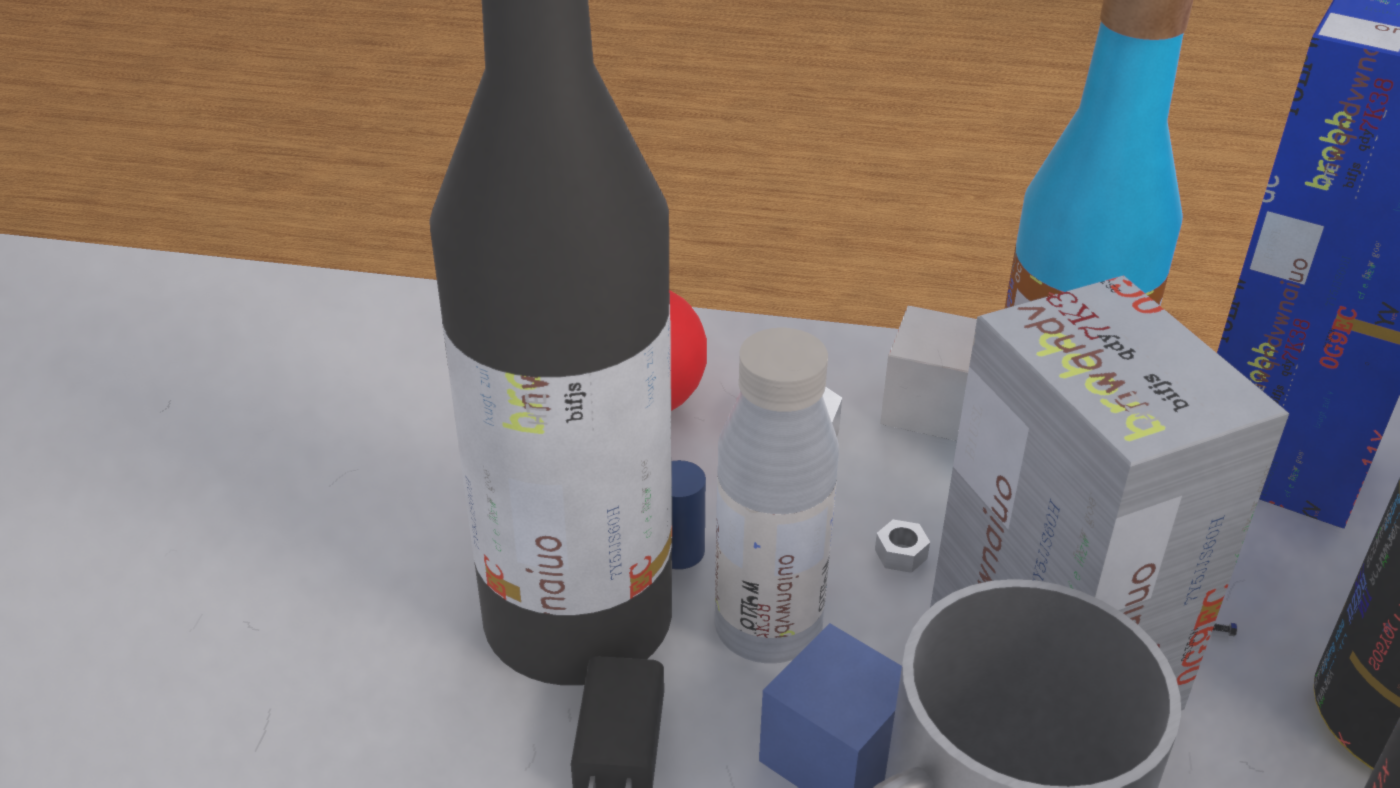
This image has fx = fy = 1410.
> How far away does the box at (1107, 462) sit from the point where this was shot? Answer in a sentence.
Looking through the camera, the box at (1107, 462) is about 429 millimeters away.
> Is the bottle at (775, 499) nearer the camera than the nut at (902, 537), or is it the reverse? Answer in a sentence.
Of the two, the bottle at (775, 499) and the nut at (902, 537), the one nearest the camera is the bottle.
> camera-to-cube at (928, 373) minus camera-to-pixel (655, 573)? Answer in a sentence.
The camera's distance to the cube at (928, 373) is greater than its distance to pixel (655, 573) by 106 millimeters.
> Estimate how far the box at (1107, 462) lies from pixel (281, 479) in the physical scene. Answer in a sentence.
The distance from pixel (281, 479) to the box at (1107, 462) is 367 millimeters.
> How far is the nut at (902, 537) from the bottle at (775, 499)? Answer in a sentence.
Measured in 3D, the distance from the nut at (902, 537) to the bottle at (775, 499) is 121 millimeters.
